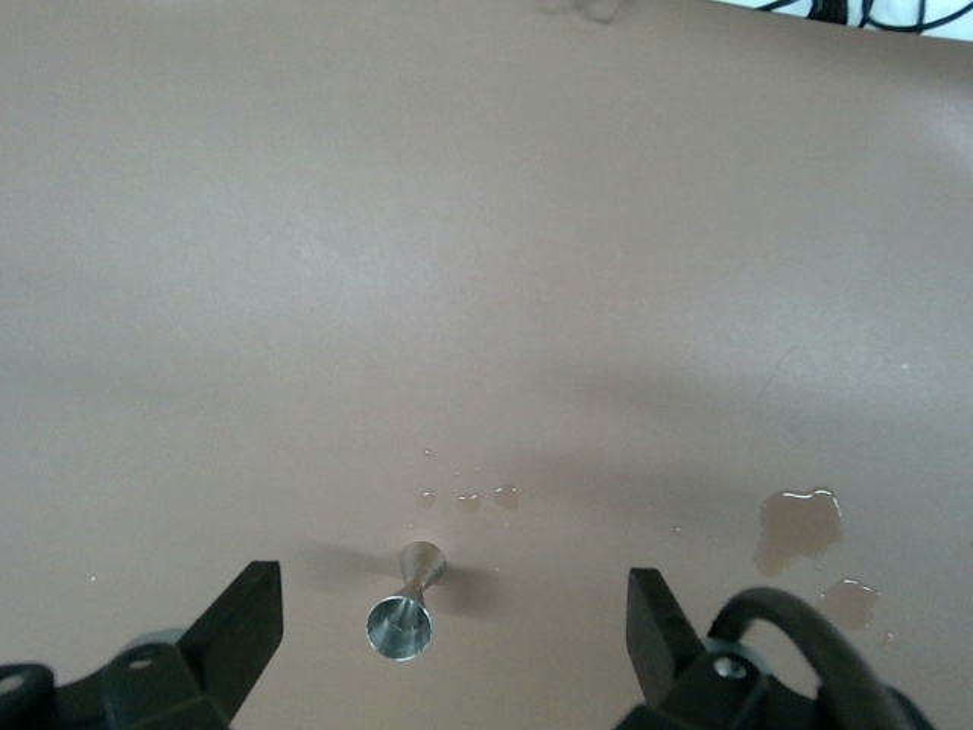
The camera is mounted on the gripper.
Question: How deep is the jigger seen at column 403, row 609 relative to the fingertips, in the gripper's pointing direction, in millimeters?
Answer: 273 mm

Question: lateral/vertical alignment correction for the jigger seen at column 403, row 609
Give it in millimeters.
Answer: Left 57 mm, down 144 mm

